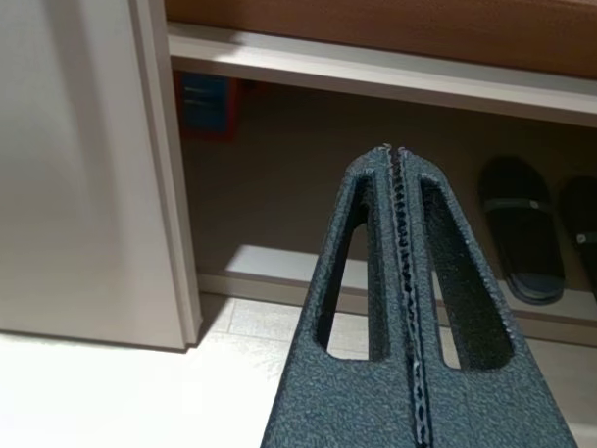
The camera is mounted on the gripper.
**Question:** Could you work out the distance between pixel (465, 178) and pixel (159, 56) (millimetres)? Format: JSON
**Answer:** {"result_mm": 641}

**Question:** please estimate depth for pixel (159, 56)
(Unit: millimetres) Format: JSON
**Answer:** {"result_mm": 555}

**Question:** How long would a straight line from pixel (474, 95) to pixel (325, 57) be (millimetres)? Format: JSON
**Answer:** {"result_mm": 157}

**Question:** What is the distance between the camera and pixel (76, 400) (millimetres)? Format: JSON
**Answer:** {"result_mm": 832}

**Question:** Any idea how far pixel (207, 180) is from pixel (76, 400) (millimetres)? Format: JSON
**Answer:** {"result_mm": 389}

